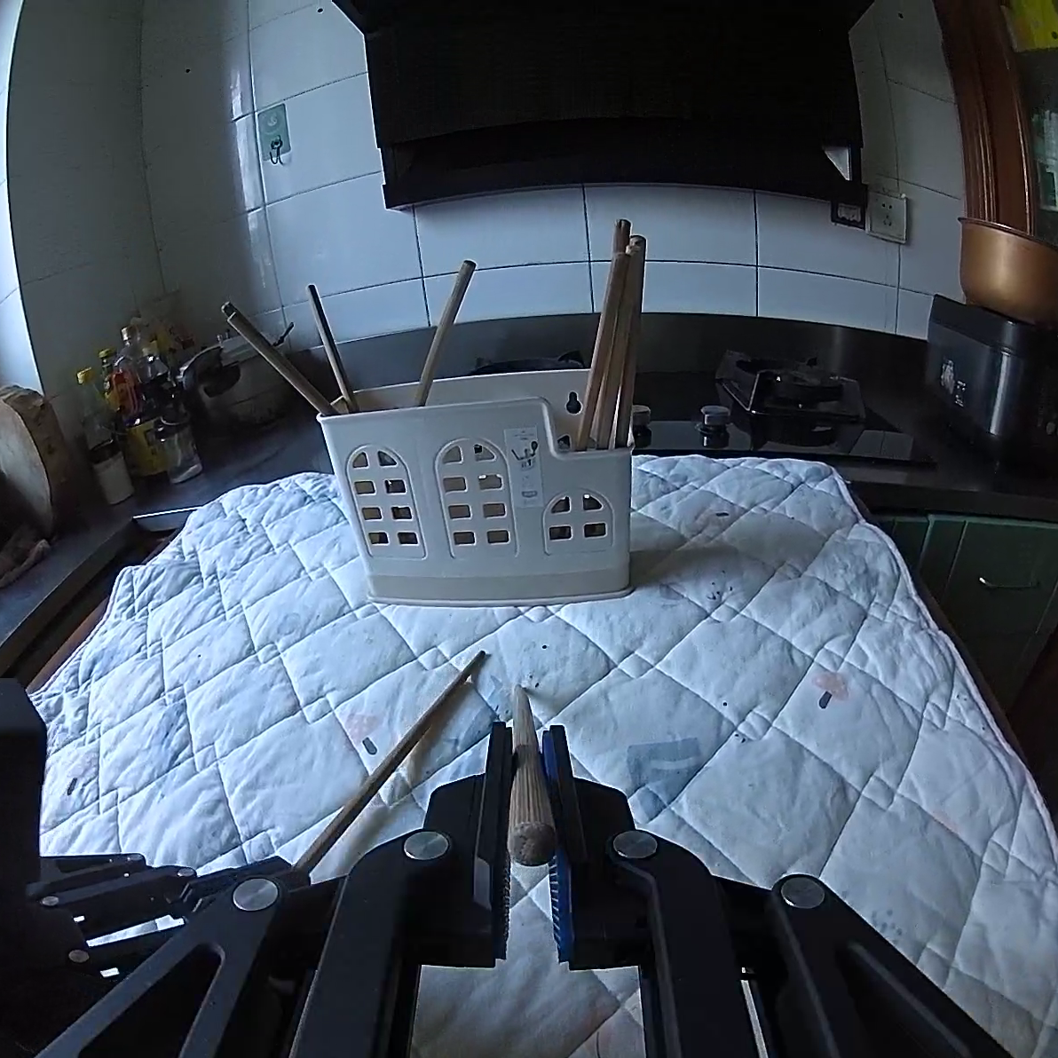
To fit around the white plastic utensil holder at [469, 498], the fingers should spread 18.6 cm.
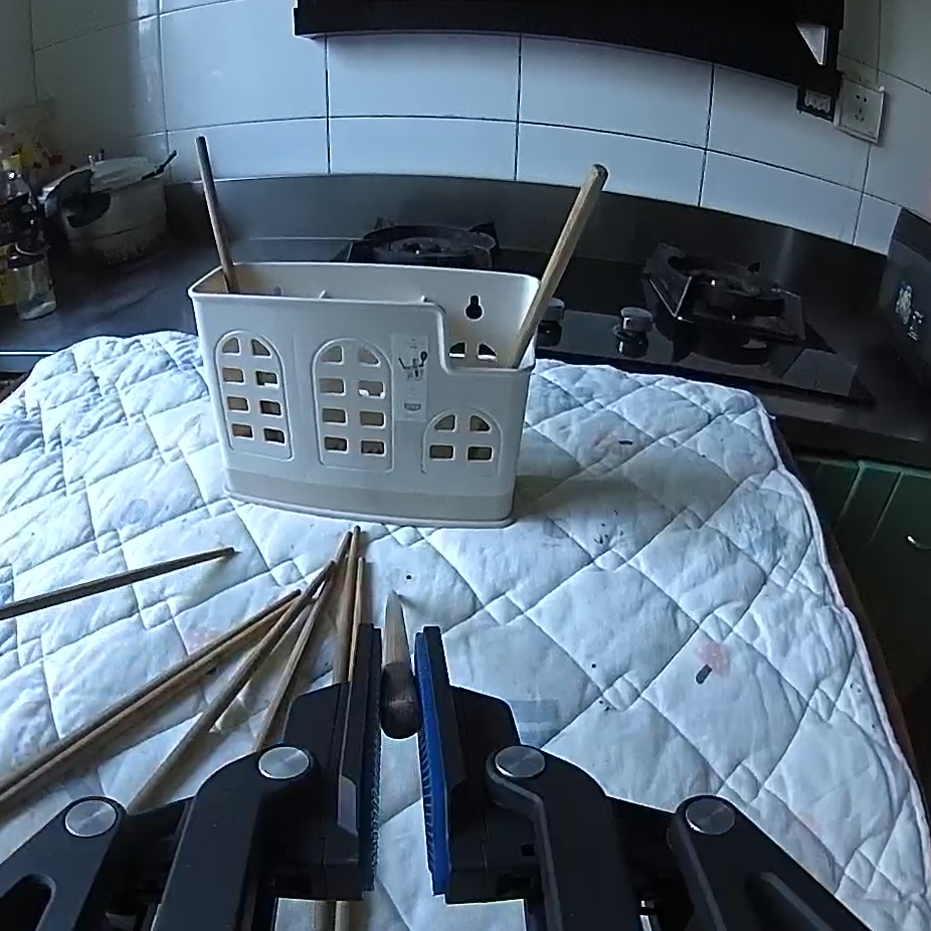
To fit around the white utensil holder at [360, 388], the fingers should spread 18.5 cm.
